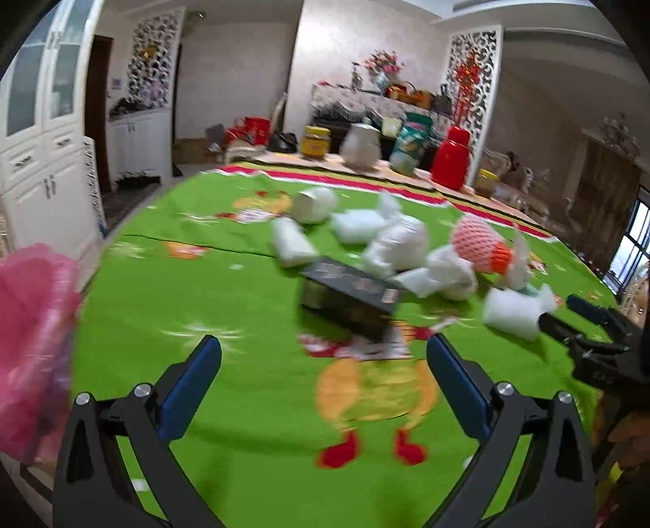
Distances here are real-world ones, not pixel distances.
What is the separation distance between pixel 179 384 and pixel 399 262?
0.796 ft

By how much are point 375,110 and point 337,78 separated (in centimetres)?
57.9

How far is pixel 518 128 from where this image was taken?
2465 millimetres

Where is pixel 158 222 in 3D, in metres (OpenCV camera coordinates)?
(-0.249, -0.067, 0.312)

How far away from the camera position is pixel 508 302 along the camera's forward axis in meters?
0.231

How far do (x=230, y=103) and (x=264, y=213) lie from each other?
3755 millimetres

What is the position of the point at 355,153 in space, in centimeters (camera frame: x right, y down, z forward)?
(9.5, -34.6, 70.2)

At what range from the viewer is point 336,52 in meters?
1.933

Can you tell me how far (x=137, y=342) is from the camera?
6.25 inches

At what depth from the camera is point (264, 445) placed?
0.401 feet

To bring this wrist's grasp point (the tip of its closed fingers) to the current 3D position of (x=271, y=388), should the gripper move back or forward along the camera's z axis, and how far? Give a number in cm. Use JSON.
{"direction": "forward", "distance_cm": 2.7}

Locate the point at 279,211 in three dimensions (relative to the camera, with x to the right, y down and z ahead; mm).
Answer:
(-72, -90, 392)

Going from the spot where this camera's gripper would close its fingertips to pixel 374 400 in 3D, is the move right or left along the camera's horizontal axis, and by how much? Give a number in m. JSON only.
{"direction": "right", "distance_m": 0.037}

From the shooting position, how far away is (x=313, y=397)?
0.158 m

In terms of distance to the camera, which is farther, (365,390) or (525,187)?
(525,187)

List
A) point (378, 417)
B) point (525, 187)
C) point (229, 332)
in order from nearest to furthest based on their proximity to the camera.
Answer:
point (378, 417), point (229, 332), point (525, 187)

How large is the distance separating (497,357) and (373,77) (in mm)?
2900

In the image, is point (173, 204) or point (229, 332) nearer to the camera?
point (229, 332)

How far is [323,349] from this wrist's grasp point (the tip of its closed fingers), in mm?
71

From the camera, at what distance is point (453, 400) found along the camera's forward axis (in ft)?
0.263

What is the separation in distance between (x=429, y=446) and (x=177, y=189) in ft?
1.788

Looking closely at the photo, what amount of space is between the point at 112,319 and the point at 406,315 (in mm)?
289

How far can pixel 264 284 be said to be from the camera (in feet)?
0.810

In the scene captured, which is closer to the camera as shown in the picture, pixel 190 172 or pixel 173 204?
pixel 173 204

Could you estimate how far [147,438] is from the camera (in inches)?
1.69

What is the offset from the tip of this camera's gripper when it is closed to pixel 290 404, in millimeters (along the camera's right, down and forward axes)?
(-22, 58, 20)

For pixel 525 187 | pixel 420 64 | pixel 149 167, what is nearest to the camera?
pixel 420 64
